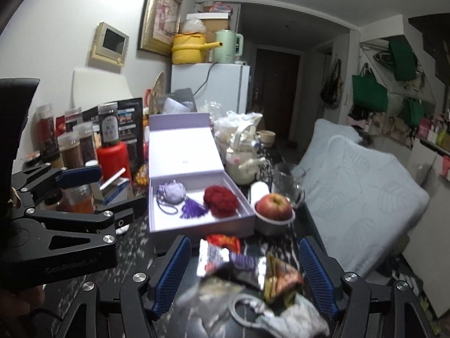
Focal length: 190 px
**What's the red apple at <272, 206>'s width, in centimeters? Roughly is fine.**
about 8 centimeters

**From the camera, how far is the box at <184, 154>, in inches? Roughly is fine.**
about 22 inches

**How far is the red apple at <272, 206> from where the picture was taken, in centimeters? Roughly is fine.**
about 39 centimeters

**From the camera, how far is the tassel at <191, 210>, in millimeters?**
about 465 millimeters

